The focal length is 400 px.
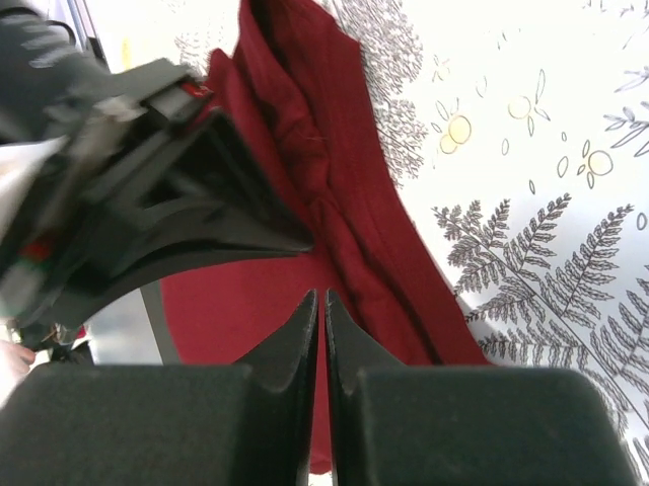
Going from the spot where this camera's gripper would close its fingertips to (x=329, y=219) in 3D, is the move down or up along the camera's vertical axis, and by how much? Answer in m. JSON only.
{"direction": "up", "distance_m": 0.034}

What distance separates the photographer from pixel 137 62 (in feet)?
1.306

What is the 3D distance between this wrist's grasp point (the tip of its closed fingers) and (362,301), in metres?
0.053

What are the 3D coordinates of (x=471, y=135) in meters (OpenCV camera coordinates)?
(0.058, -0.045, 0.159)

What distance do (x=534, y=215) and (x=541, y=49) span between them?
2.26 inches

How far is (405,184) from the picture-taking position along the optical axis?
185mm

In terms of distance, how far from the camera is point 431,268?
7.10 inches

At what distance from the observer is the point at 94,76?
11.8 centimetres

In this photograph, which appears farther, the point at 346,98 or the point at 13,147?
the point at 346,98

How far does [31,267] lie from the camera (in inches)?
4.27

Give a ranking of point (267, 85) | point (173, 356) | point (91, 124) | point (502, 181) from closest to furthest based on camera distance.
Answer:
point (91, 124), point (502, 181), point (267, 85), point (173, 356)

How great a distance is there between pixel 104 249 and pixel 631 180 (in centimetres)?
15.9

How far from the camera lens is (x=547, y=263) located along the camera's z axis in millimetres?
145

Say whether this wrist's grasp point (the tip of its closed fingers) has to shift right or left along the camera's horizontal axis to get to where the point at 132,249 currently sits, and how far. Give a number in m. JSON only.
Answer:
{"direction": "left", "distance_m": 0.052}

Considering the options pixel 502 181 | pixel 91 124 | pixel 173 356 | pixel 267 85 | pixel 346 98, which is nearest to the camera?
pixel 91 124

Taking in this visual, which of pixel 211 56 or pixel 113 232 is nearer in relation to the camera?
pixel 113 232

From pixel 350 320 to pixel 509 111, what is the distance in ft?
0.329

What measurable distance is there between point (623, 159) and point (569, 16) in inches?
1.96

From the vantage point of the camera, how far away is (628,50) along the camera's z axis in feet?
0.390

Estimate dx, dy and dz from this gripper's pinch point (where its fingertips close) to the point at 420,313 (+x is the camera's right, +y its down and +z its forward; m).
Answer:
(0.045, 0.011, 0.034)

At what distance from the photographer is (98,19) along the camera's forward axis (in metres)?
0.465

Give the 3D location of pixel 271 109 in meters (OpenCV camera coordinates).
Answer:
(-0.030, -0.078, 0.225)

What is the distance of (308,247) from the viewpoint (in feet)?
0.665

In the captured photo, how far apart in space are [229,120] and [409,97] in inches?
3.17

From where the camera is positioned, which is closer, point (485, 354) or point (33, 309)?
point (33, 309)

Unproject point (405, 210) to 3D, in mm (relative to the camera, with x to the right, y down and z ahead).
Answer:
(38, -18, 187)

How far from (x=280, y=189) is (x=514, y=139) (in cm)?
12.0
